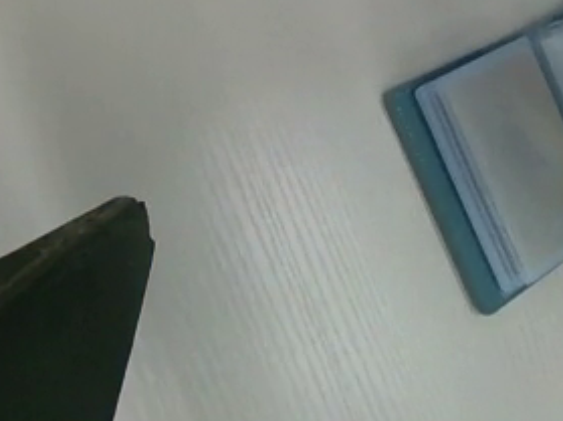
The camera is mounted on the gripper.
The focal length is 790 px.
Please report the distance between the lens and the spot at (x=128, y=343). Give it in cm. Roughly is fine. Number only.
14

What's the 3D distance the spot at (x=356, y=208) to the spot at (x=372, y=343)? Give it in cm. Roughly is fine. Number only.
5

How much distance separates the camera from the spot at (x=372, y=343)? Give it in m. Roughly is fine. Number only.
0.31

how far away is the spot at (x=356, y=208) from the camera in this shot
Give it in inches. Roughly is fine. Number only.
12

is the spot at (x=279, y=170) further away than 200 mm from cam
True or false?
True.

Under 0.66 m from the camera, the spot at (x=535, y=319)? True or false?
True.

